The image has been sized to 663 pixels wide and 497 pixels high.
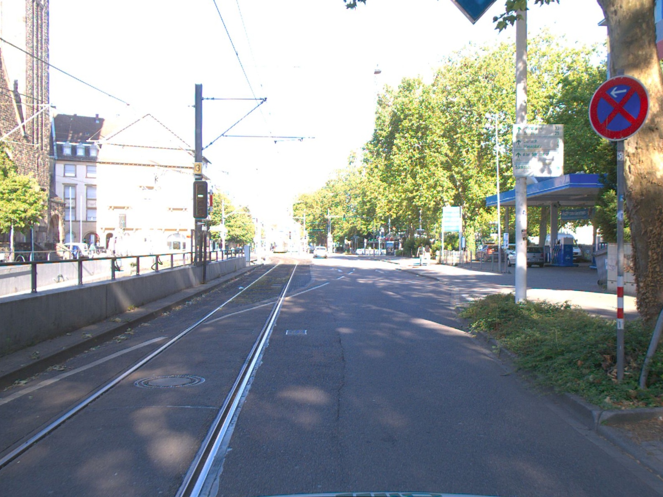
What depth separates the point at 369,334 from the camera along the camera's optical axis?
12.0 meters

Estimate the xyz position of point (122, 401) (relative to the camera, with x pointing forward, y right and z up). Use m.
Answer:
(6.83, -2.11, -1.47)

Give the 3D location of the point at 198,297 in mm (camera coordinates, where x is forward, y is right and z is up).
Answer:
(19796, -3899, -1383)

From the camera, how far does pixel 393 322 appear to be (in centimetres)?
1408

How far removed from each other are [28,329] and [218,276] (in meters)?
19.6

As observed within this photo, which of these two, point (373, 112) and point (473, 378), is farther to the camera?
point (373, 112)

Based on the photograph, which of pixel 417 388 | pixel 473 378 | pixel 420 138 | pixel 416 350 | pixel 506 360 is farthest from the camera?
pixel 420 138

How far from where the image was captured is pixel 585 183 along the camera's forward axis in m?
33.7

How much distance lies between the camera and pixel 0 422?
6071 millimetres

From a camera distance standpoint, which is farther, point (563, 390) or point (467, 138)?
point (467, 138)

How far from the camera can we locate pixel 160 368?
8.68 m

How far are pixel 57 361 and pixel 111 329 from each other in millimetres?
2974

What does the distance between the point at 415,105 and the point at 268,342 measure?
2176 inches

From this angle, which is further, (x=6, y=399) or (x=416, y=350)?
(x=416, y=350)

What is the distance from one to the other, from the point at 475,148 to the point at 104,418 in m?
58.9

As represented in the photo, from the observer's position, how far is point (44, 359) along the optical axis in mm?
8516

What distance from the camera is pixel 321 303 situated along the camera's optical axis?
18795 mm

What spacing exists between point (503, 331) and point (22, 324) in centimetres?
720

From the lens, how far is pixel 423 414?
6402mm

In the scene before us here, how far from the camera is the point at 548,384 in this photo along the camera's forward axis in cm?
713

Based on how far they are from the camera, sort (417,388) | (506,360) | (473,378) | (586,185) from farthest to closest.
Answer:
(586,185)
(506,360)
(473,378)
(417,388)

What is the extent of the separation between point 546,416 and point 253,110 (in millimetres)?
20060

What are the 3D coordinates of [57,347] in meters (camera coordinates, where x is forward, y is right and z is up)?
(9.57, -3.85, -1.33)
